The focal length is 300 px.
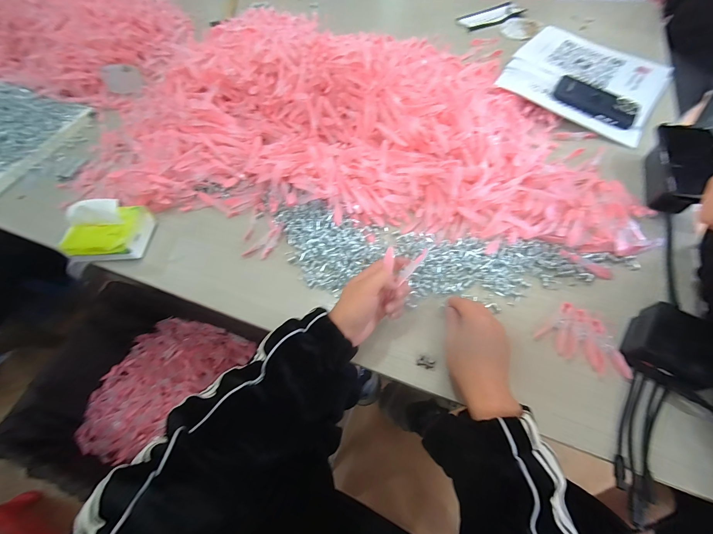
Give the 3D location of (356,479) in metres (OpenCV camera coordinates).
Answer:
(-0.001, 0.674, 0.952)

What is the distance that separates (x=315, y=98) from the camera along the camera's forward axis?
23.31 inches

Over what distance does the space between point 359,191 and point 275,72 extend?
1.077 feet

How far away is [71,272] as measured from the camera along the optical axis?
1.03 meters

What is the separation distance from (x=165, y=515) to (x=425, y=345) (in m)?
0.33

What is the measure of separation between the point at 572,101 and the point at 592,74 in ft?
0.47

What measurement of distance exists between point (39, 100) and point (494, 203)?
1.10 meters

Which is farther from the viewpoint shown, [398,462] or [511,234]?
[398,462]

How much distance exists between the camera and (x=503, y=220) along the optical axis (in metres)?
0.48

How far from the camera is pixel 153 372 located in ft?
3.24

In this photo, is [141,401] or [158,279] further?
[141,401]

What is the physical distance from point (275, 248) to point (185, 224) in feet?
0.62

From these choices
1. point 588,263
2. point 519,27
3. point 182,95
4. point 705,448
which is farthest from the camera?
point 519,27

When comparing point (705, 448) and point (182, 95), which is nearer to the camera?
point (705, 448)

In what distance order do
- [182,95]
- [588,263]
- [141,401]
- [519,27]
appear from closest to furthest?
[588,263], [182,95], [519,27], [141,401]

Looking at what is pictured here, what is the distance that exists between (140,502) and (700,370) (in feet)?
1.92

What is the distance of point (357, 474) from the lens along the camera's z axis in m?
0.96

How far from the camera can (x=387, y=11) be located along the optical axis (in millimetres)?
1195

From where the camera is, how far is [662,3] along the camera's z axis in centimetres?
79.1

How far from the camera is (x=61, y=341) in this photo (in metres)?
0.98

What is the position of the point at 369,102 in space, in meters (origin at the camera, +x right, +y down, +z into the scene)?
(0.025, -0.309, 0.564)

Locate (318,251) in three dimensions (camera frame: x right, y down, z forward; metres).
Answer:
(-0.063, -0.026, 0.499)

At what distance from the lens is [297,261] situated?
19.77 inches
